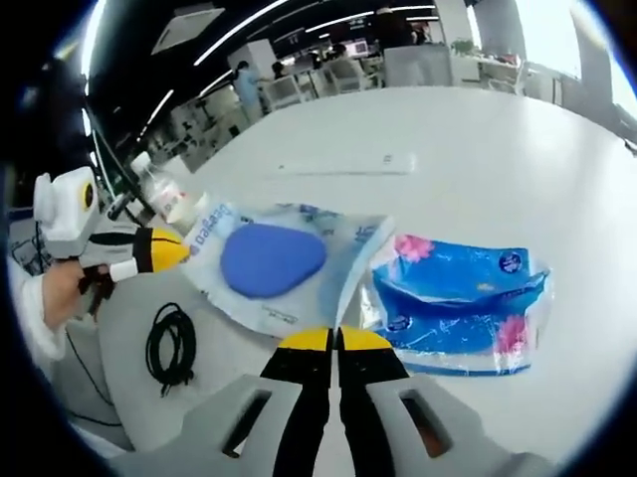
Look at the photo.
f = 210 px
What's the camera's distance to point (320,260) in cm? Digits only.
16.0
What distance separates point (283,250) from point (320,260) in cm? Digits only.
3.8
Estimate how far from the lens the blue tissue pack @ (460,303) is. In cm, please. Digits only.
11.7
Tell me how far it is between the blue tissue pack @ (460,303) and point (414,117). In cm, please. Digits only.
40.6
